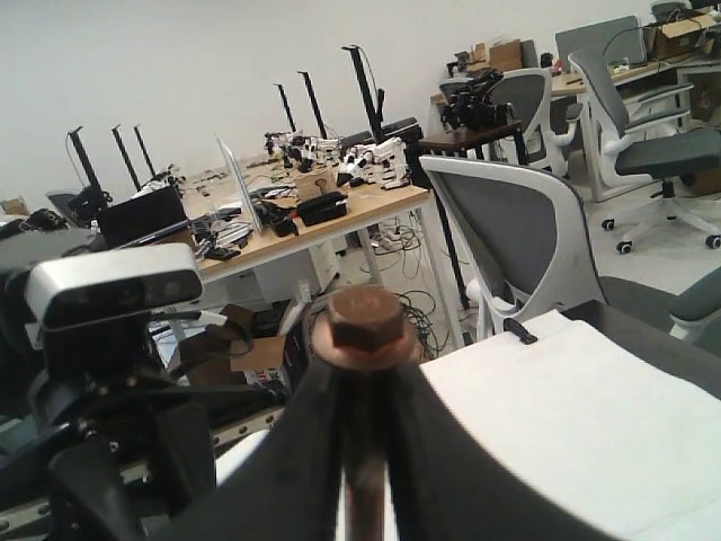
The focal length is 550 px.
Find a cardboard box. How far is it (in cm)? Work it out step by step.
Location: (669, 40)
Edge pixels: (677, 21), (684, 53)
Apparent span = sqrt((684 - 677)**2 + (53 - 21)**2) = 33 px
True span ~ 19.5 cm
Distance from the camera = focal length * true span / apparent span = 550 * 19.5 / 33 = 325.0 cm
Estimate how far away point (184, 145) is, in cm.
463.3
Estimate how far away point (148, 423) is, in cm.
24.9
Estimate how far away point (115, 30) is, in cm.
424.8
